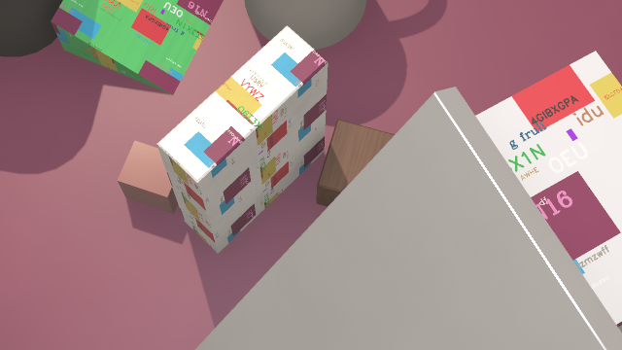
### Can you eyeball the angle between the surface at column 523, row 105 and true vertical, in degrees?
90

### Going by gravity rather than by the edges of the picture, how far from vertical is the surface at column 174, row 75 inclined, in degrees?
63

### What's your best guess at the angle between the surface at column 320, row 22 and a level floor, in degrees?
90

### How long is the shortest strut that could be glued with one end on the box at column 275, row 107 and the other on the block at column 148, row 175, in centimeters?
0.7

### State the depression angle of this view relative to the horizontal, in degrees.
70

